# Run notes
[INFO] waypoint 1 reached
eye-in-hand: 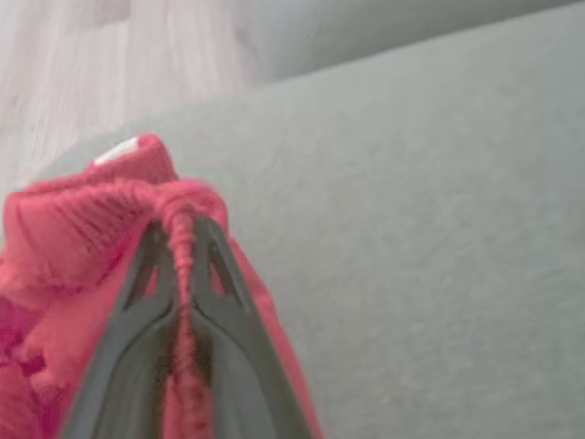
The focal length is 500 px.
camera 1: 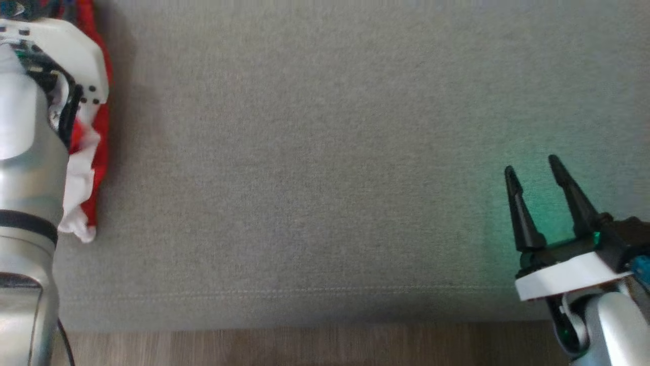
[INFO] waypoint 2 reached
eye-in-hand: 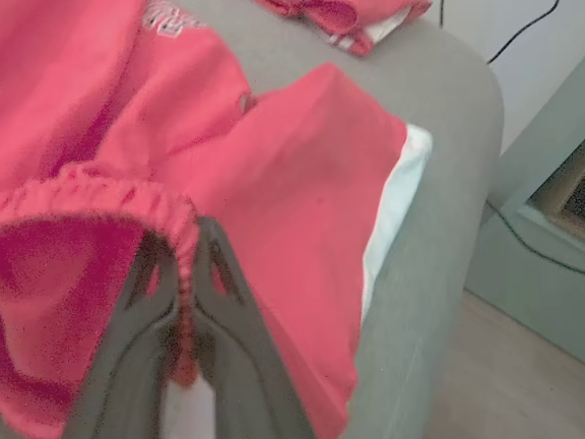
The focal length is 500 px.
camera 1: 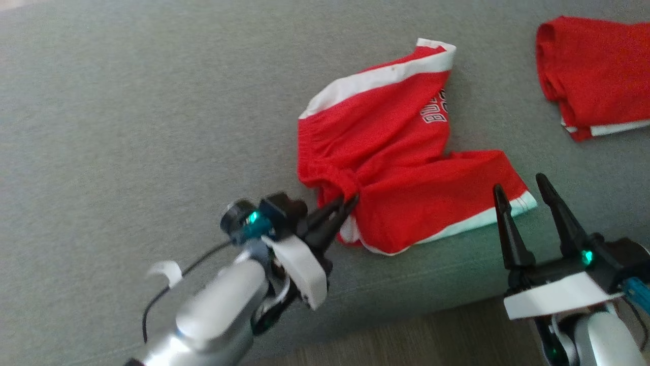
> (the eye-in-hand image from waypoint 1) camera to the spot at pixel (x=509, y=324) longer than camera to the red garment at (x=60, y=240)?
Yes.
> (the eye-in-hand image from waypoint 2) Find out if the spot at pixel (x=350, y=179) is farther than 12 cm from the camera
Yes.
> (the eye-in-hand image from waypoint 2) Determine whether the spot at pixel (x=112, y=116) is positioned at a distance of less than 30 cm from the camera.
Yes.
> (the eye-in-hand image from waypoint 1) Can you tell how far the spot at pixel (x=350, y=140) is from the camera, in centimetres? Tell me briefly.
The depth of the spot at pixel (x=350, y=140) is 28.6 cm.
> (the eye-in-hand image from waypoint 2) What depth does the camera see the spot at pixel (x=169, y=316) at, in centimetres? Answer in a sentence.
The spot at pixel (x=169, y=316) appears at a camera distance of 7.7 cm.
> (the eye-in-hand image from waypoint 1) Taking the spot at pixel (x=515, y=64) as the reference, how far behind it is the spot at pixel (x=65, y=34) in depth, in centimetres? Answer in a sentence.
The distance from the camera to the spot at pixel (x=65, y=34) exceeds that to the spot at pixel (x=515, y=64) by 78.1 cm.
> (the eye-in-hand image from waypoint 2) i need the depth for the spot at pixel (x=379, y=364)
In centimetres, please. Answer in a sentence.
Measured from the camera, the spot at pixel (x=379, y=364) is 22.9 cm away.
